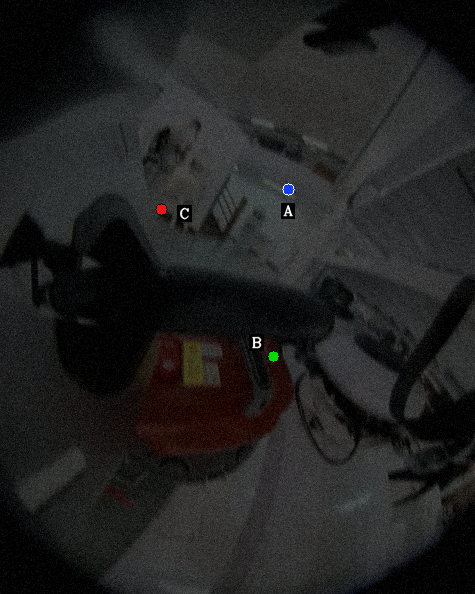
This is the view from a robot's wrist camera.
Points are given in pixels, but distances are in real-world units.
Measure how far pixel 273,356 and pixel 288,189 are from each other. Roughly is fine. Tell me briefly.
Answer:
Straight line: 470cm.
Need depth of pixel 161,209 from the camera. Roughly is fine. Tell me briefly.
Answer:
I'd estimate 230cm.
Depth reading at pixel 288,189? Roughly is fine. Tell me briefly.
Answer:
Maybe 333cm.
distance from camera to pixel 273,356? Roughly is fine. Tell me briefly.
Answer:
Maybe 24cm.
